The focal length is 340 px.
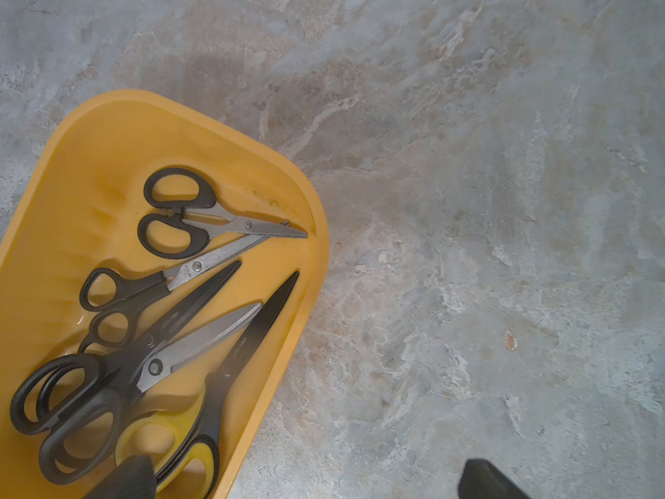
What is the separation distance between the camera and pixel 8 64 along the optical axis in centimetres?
26.4

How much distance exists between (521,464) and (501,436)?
1.9cm

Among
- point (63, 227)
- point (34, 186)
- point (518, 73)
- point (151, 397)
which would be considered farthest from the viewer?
point (518, 73)

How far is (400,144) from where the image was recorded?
238mm

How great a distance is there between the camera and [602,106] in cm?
23.5

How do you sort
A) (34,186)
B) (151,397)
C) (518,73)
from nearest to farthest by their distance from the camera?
(34,186) → (151,397) → (518,73)

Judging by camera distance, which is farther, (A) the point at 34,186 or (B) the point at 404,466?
(B) the point at 404,466

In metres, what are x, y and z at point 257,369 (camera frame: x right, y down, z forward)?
(-0.051, 0.076, 0.220)

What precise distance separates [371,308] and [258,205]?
4.00 inches

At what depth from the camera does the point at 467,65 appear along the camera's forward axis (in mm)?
242

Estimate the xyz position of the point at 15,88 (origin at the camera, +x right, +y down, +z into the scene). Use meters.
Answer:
(-0.256, -0.121, 0.262)

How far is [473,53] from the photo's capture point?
0.24m

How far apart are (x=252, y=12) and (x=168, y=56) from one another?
69 millimetres

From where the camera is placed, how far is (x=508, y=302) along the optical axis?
0.22m

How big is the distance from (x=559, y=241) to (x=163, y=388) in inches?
10.90

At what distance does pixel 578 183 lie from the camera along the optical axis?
0.23 m

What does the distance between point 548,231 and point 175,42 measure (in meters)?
0.29

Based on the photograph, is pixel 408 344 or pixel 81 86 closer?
pixel 408 344

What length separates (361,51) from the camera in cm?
24.7

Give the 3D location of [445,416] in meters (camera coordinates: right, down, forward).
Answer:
(0.072, 0.101, 0.217)

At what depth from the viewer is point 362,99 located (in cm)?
24.3

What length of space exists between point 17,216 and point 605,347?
1.147ft
